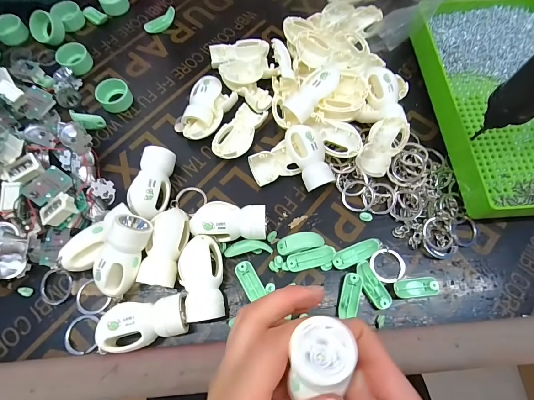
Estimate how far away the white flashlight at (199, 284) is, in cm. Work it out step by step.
Edges: (199, 234), (203, 321)
Real size ≈ 7.1 cm
Apparent size = √((203 − 199)² + (321 − 234)²) = 87 px
Focal length ≈ 310 px
Distance = focal length × real size / apparent size = 310 × 7.1 / 87 = 25.3 cm
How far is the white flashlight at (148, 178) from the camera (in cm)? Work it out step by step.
Edges: (166, 148), (140, 216)
Real size ≈ 6.8 cm
Apparent size = √((166 − 140)² + (216 − 148)²) = 73 px
Distance = focal length × real size / apparent size = 310 × 6.8 / 73 = 28.9 cm
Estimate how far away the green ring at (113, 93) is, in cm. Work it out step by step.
Edges: (94, 95), (132, 95)
Real size ≈ 4.1 cm
Apparent size = 132 − 94 = 38 px
Distance = focal length × real size / apparent size = 310 × 4.1 / 38 = 33.4 cm
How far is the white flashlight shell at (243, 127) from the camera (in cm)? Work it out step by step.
Edges: (247, 104), (217, 156)
Real size ≈ 6.1 cm
Apparent size = √((247 − 217)² + (156 − 104)²) = 60 px
Distance = focal length × real size / apparent size = 310 × 6.1 / 60 = 31.5 cm
